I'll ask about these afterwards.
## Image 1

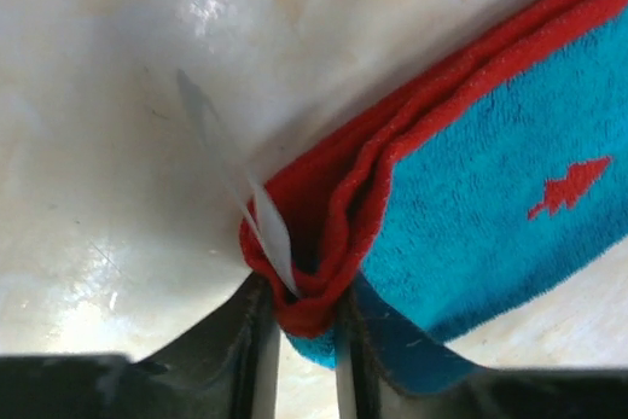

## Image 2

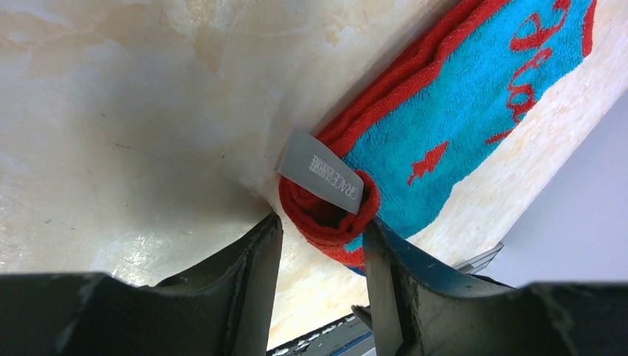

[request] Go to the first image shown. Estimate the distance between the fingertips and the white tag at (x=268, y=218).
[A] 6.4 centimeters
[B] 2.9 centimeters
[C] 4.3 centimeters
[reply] B
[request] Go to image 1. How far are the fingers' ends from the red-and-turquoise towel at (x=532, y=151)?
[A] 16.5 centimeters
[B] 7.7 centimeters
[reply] B
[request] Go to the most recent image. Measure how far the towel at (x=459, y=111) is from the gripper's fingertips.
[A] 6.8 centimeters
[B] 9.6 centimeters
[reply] B
